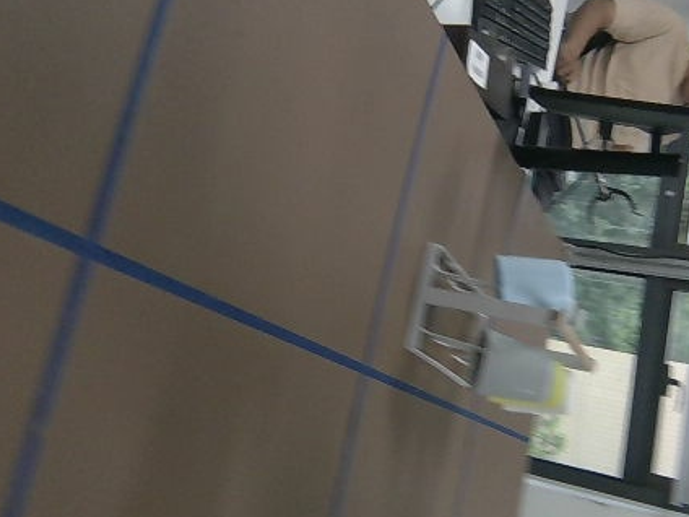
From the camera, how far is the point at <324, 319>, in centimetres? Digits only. 71.1
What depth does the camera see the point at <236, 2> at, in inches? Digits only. 21.2
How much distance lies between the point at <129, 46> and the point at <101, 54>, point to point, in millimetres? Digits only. 22
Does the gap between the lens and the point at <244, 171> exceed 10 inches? yep
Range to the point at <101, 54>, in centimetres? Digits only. 44.4
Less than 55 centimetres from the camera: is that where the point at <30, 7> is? yep
